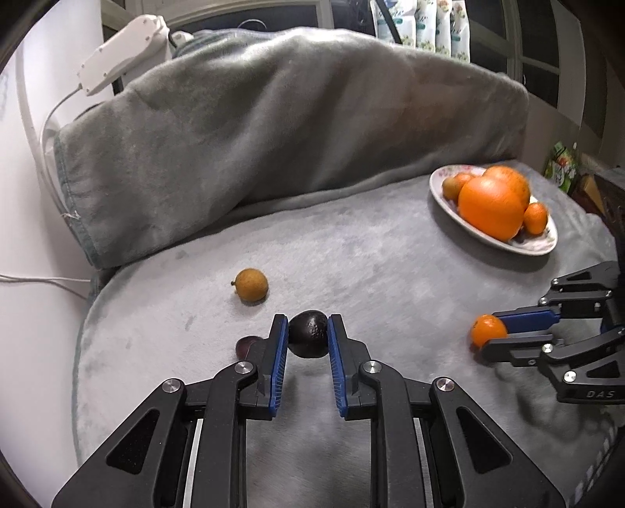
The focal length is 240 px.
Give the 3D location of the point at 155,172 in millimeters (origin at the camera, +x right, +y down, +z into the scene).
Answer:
(-156, -89, 199)

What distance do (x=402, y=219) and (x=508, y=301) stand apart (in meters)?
0.142

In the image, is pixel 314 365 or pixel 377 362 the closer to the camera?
pixel 377 362

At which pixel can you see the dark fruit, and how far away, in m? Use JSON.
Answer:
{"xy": [309, 333], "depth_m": 0.116}

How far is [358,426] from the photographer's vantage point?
11.5cm

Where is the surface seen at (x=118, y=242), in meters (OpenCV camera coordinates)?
(-0.209, -0.019, 0.205)

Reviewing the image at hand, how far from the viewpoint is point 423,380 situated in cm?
12.8

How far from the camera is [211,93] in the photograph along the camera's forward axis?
165mm

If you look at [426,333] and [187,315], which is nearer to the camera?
[426,333]

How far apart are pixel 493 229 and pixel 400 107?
178 mm

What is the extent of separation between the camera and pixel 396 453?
0.042 m

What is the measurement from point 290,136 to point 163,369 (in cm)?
24.4

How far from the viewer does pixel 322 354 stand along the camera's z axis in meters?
0.120

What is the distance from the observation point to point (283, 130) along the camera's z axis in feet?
0.699

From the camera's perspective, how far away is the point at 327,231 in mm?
240

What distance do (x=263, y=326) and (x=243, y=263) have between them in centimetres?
7.2

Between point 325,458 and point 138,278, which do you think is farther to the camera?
point 138,278

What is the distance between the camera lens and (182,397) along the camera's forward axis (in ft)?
0.205
